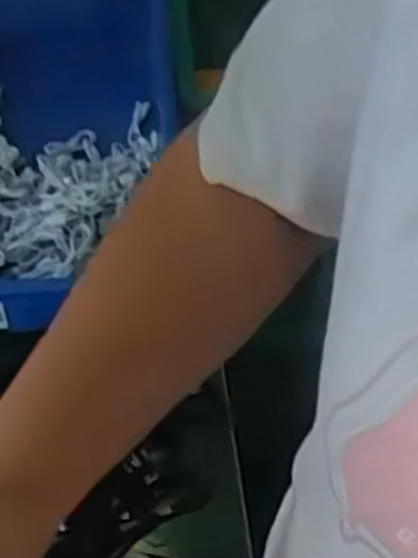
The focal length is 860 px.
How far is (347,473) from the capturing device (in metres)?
0.232

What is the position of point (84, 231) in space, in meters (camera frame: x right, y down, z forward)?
(-0.110, -0.042, 0.756)

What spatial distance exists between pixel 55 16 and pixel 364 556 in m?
0.836

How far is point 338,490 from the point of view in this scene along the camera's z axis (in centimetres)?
23.7

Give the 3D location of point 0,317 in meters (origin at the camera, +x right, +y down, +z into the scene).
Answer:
(-0.177, 0.033, 0.716)

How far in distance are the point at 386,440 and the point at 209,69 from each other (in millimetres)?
1110

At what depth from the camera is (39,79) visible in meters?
0.986

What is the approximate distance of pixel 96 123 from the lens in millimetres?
1049

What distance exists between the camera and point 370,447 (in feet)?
0.731

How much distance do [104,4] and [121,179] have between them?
27.3 centimetres

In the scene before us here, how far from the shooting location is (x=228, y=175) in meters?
0.371

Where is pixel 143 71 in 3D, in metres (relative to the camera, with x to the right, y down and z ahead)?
(-0.080, -0.243, 1.043)

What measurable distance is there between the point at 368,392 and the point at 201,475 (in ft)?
1.466

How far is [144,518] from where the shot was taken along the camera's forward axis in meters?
0.631

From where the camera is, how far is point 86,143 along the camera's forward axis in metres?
0.897

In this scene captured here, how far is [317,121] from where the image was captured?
0.333 meters

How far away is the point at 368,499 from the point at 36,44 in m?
0.828

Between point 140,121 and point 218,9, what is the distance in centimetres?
39.0
